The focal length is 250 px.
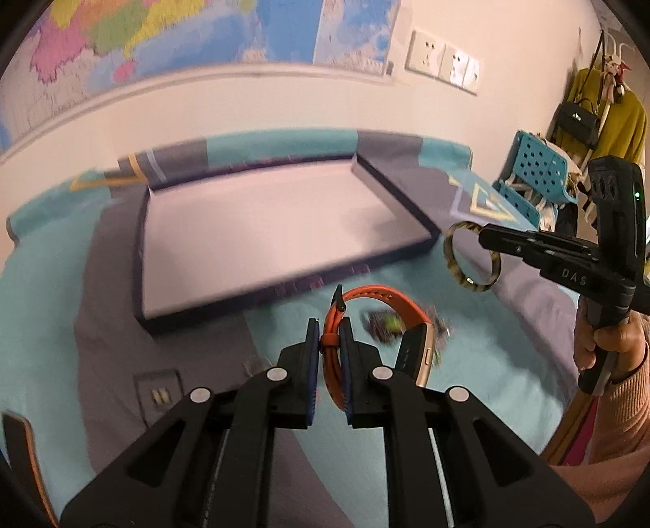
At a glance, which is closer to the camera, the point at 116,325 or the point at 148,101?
the point at 116,325

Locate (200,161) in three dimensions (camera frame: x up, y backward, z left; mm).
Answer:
(147, -312, 186)

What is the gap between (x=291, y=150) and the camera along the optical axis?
14.47 inches

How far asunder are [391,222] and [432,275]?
8.6 cm

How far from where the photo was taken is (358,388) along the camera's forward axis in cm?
7.1

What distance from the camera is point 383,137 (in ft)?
1.401

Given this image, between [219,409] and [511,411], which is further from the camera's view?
[511,411]

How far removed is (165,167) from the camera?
0.950 ft

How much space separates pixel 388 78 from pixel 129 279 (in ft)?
1.600

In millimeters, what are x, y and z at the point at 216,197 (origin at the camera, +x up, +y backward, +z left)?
(78, -275, 133)

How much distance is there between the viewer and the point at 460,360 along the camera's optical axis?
186mm

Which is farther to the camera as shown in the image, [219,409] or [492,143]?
[492,143]

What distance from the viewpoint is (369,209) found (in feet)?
1.009

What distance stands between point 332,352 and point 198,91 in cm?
36.1

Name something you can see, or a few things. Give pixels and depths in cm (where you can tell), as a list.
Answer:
- bangle (451, 256)
- shallow dark-rimmed box (284, 280): 18.1 cm
- teal perforated rack (532, 167)
- orange watch (378, 303)

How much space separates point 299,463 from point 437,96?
0.618 meters

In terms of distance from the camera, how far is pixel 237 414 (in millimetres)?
54

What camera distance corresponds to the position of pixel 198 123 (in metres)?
0.288
